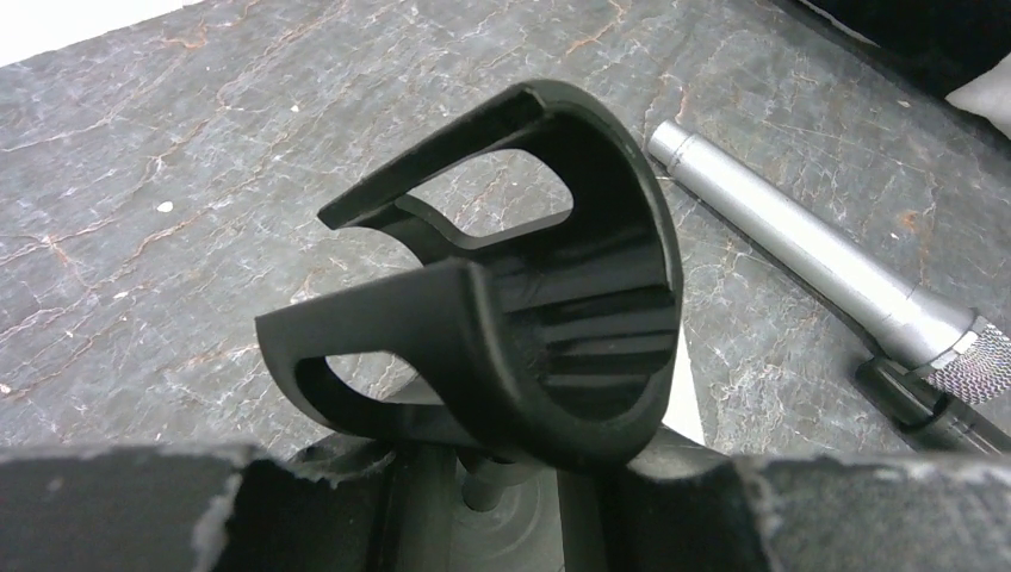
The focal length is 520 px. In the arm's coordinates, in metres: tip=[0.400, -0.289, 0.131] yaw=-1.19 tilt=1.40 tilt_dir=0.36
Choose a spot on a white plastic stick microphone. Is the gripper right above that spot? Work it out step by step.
White plastic stick microphone: pixel (931, 333)
Going straight down, the gripper lands at: (506, 351)
Error right in the image: about 0.231 m
Error up in the image: about 0.052 m
Image right, in the arm's axes = (cos(yaw), sin(yaw)) = (cos(-1.19), sin(-1.19)) = (0.372, -0.928)
Image up, in the arm's axes = (-sin(yaw), cos(yaw)) = (0.928, 0.372)
Move = error right * image right + error up * image up = 0.231 * (0.372, -0.928) + 0.052 * (0.928, 0.372) = (0.134, -0.195) m
Goal = tip + move = (0.400, -0.289) + (0.134, -0.195) = (0.534, -0.484) m
Distance to move = sqrt(0.134^2 + (-0.195)^2) = 0.237 m
Lined up (within 0.02 m)? 0.237 >= 0.02, so no
